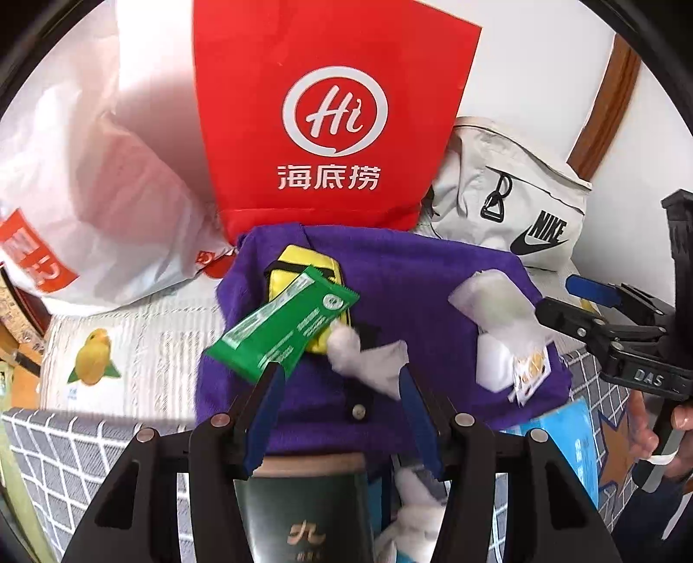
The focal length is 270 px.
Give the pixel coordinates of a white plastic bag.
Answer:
(95, 182)

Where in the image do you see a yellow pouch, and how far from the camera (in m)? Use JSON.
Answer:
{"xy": [303, 264], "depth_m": 0.240}

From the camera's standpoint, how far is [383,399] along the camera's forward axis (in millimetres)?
211

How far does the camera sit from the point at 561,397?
0.199m

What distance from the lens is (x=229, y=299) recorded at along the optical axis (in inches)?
8.32

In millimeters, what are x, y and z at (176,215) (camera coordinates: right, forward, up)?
(-156, 207, 81)

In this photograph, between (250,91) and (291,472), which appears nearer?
(291,472)

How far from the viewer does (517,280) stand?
282mm

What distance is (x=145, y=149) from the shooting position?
0.152 metres

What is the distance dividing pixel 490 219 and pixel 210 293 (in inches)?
13.08

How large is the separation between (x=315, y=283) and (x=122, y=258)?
6.83 inches

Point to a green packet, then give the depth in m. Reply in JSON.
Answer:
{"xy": [286, 321], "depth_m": 0.191}

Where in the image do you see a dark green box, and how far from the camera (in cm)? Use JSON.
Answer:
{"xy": [303, 511], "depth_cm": 11.2}

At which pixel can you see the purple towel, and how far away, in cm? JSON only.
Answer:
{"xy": [412, 277], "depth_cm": 28.9}

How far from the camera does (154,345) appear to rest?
207mm

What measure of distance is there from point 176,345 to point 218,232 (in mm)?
138

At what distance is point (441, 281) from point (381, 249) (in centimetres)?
7.9

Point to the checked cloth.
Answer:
(65,459)

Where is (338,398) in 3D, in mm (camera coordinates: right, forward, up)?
(-3, 205, -78)

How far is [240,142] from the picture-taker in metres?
0.183

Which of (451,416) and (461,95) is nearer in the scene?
(451,416)

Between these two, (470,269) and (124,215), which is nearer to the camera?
(124,215)

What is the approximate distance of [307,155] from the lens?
0.206 meters
